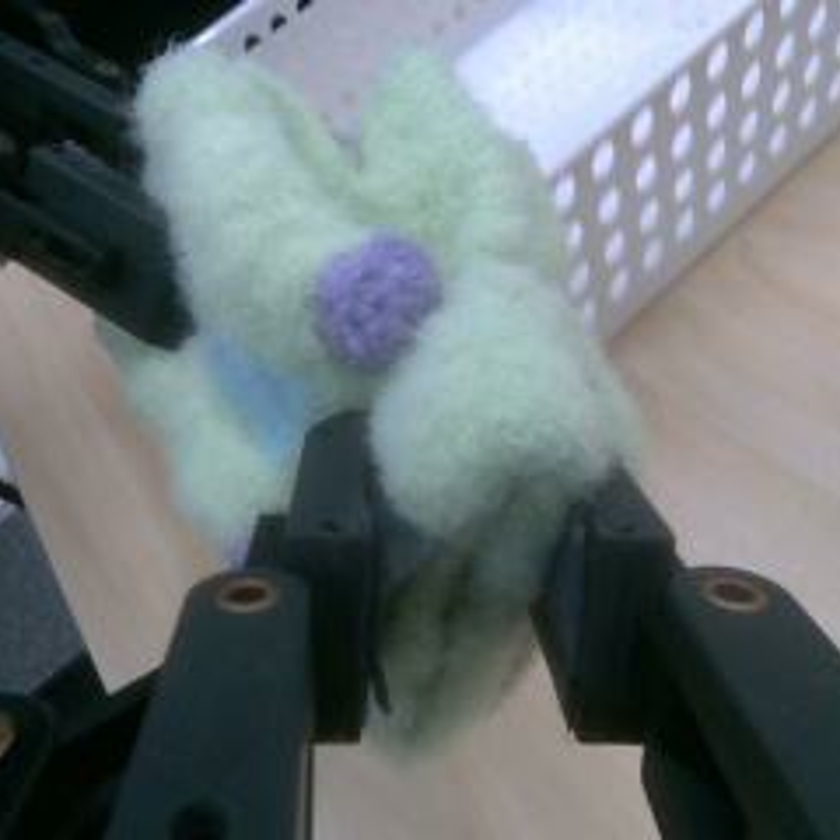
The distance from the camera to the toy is 0.084 m.
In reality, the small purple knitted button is 0.015 m wide.
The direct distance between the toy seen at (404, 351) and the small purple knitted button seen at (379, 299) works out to 0.006 m.
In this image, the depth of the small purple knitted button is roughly 0.083 m.
